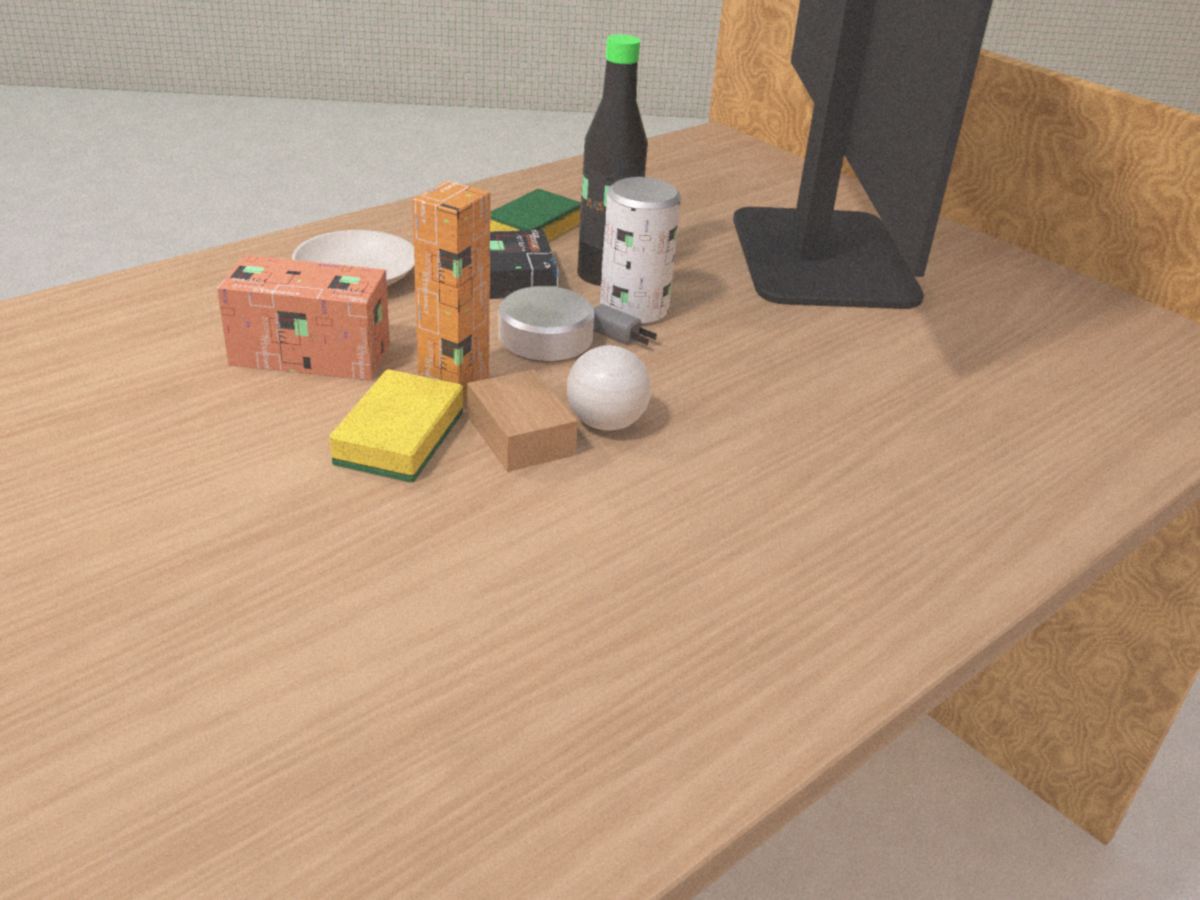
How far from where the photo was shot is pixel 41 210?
279.8 cm

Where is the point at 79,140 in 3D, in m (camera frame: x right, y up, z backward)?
(-1.455, 0.865, -3.181)

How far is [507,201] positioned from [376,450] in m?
0.529

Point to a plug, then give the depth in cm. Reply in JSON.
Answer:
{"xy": [620, 326], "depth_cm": 102.4}

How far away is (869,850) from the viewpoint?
143.3 cm

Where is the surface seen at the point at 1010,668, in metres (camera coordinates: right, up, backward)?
(0.534, -0.284, -1.480)

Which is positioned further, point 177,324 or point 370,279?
point 177,324

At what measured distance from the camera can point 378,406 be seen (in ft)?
2.876

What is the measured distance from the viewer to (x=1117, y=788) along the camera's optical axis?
1.415 m

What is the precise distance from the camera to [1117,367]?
1.056 metres

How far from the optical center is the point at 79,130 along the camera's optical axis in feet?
10.637

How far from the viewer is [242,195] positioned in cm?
294.6

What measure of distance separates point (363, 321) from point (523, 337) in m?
0.140

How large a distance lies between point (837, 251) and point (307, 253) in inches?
21.44

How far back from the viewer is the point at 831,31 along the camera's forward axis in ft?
3.549

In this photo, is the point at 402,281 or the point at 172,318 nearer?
the point at 172,318

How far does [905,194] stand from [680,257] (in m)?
0.306

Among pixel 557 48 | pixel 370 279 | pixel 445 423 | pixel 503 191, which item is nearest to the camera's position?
pixel 445 423
